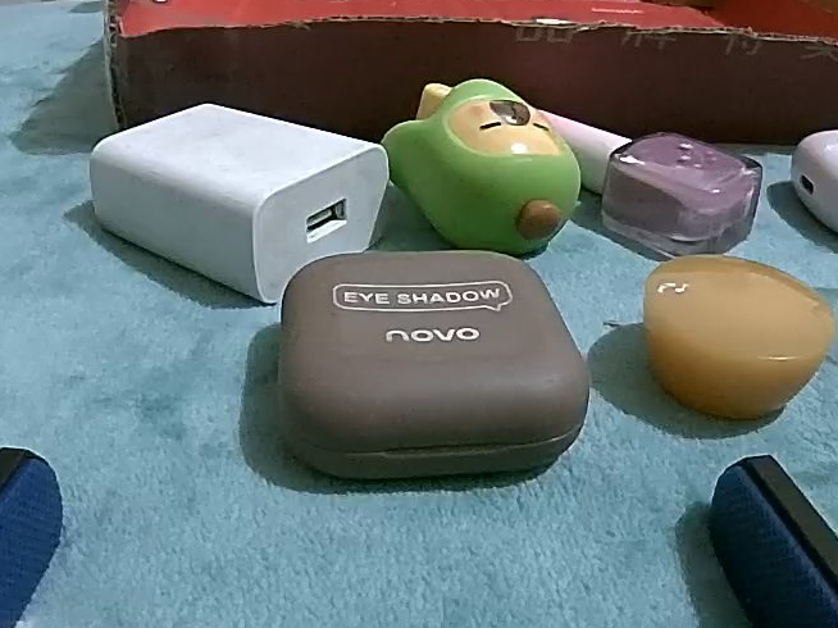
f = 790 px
If the green toy started tipping sideways toward the white charger, which side of the green toy, right or left as the camera sees it, would need a brace?
Answer:
Left.
If the arm picks up the white charger and sets it down on the green toy, is its sideways motion in the image leftward?
Answer:
No.
